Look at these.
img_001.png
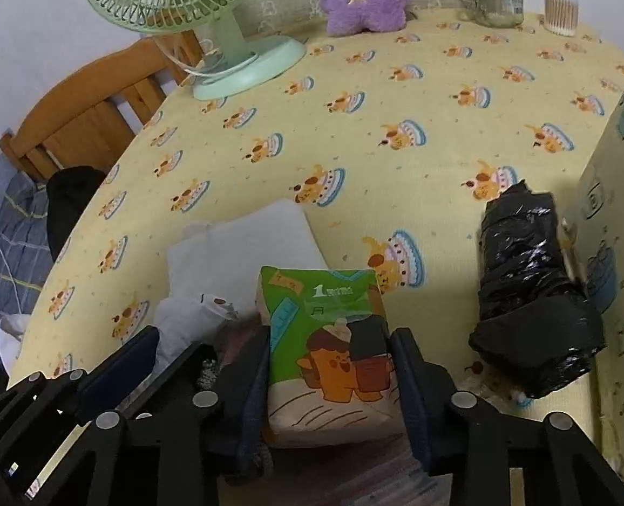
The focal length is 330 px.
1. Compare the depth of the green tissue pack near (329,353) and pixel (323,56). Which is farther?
Pixel (323,56)
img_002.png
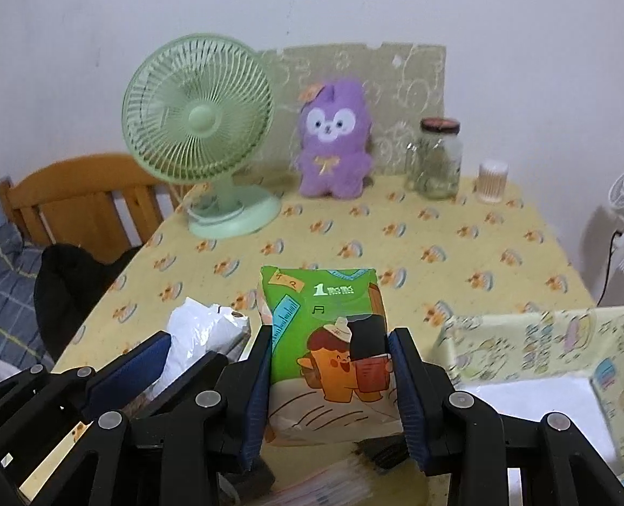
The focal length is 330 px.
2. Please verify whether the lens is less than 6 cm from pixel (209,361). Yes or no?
No
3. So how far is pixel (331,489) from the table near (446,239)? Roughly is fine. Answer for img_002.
~38 cm
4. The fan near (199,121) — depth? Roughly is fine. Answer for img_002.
~39 cm
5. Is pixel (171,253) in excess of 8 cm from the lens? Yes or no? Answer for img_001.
Yes
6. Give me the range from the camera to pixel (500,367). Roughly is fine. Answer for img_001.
~11 cm
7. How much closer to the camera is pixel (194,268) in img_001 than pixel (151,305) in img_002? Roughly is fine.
25 cm
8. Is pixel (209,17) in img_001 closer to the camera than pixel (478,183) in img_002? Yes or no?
Yes
